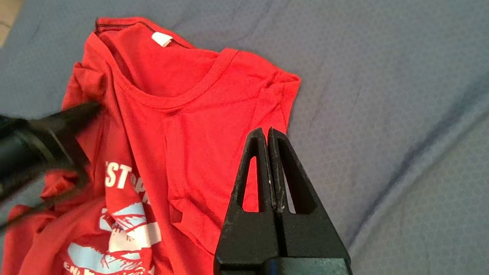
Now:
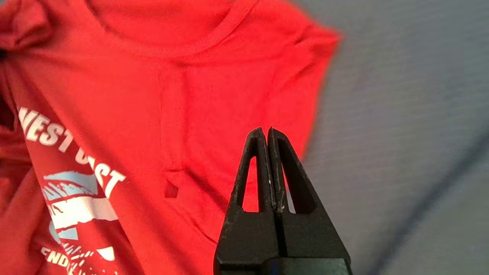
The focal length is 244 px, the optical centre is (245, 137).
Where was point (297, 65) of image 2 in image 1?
[268, 104]
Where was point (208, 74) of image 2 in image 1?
[201, 114]
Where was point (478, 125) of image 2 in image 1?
[407, 145]
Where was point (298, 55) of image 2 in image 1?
[268, 97]
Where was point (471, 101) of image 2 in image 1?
[401, 126]
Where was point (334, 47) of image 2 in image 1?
[295, 90]
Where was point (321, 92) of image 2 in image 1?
[288, 124]
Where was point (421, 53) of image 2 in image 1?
[362, 91]
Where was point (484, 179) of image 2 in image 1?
[414, 186]
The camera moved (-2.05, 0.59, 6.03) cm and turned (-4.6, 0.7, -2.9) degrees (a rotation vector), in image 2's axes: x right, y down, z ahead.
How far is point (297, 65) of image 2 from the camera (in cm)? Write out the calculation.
In image 1: (268, 104)
Lens distortion: small
Without the rotation = (268, 104) rotated by (4.6, -0.7, 2.9) degrees = (267, 85)
Disparity in x = 267 - 297 = -30 px
Pixels from centre = 267 - 245 = 22 px
Depth = (focal length * move right - pixels from centre * move ahead) / disparity = (244 * (-2.05) - 22 * 6.03) / (-30) = (-500.2 - 132.66) / (-30) = -632.86 / (-30) = 21.1 cm
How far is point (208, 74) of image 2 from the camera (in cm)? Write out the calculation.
In image 1: (201, 114)
Lens distortion: small
Without the rotation = (201, 114) rotated by (4.6, -0.7, 2.9) degrees = (199, 92)
Disparity in y = 92 - 74 = 18 px
Pixels from centre = 92 - 137 = -45 px
Depth = (focal length * move down - pixels from centre * move ahead) / disparity = (244 * 0.59 - (-45) * 6.03) / 18 = (143.96 - (-271.35)) / 18 = 415.31 / 18 = 23.1 cm
